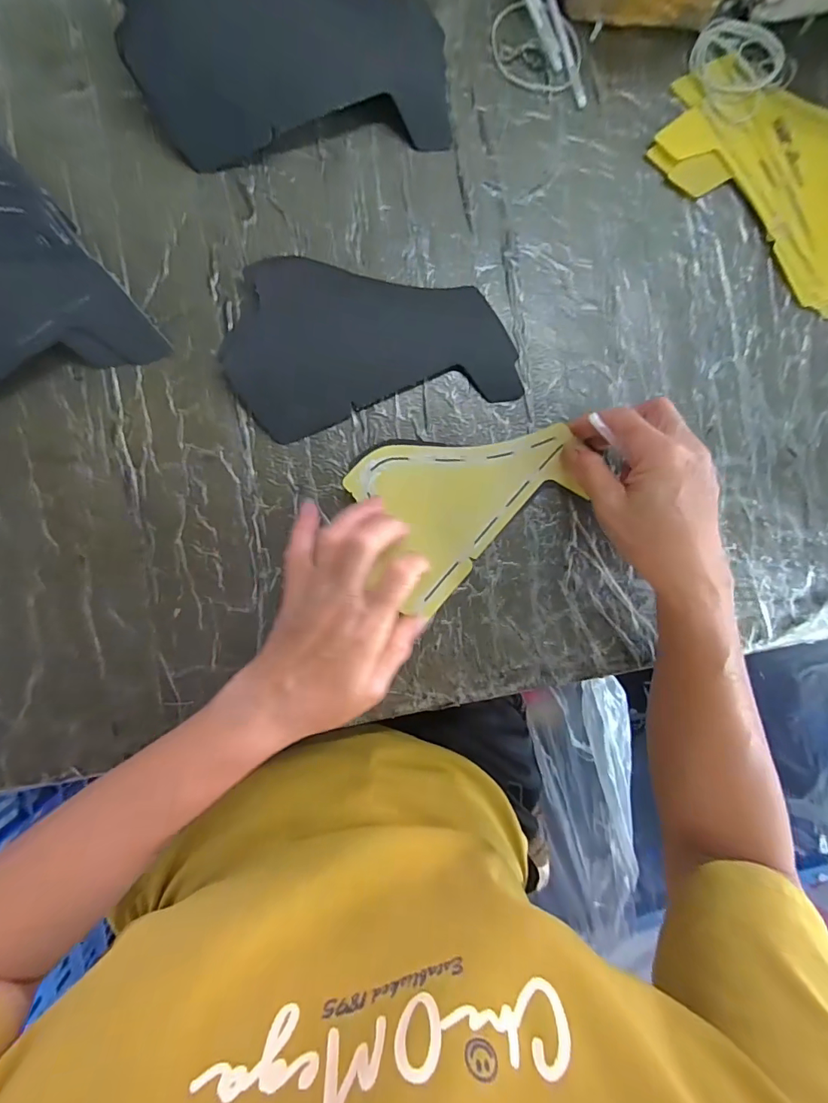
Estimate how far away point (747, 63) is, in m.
0.335
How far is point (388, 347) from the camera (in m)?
0.314
